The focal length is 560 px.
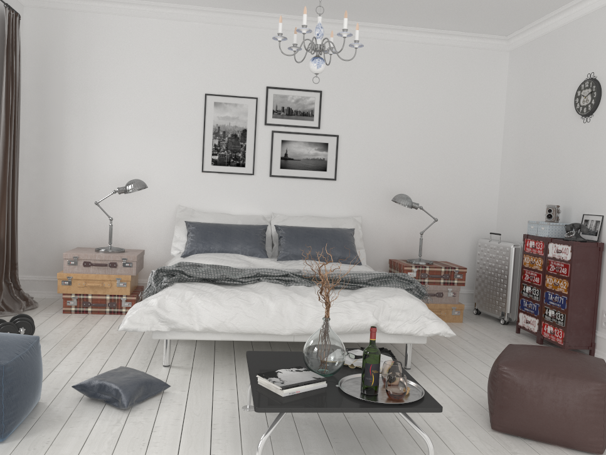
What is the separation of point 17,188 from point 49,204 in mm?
430

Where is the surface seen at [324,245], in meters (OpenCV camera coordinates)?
(0.21, 0.18, 5.36)

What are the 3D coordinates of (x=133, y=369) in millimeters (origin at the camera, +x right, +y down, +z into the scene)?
(-990, 827, 3234)

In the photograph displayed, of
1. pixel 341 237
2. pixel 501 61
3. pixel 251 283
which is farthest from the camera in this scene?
pixel 501 61

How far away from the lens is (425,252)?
621 cm

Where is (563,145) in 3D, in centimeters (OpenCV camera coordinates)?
(239, -76, 515)

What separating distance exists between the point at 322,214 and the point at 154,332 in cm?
281

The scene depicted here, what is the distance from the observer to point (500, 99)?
6219 millimetres

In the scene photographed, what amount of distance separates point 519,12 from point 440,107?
3.99 ft

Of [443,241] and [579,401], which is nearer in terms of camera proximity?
[579,401]

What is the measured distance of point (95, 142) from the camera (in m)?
5.62

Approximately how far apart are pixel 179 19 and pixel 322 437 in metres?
4.48

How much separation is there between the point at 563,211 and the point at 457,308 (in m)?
1.34

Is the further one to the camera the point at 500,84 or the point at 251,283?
the point at 500,84

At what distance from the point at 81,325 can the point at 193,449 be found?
2.48m

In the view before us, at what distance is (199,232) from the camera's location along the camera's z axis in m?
5.28

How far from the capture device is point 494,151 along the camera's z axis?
6.25 meters

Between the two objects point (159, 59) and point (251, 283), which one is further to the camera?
point (159, 59)

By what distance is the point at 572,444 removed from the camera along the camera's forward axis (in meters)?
2.76

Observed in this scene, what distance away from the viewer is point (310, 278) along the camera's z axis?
4.18 metres

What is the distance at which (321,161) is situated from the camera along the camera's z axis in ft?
19.6

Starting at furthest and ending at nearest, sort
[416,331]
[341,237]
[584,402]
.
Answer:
[341,237] > [416,331] > [584,402]

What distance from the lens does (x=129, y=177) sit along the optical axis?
5698 millimetres
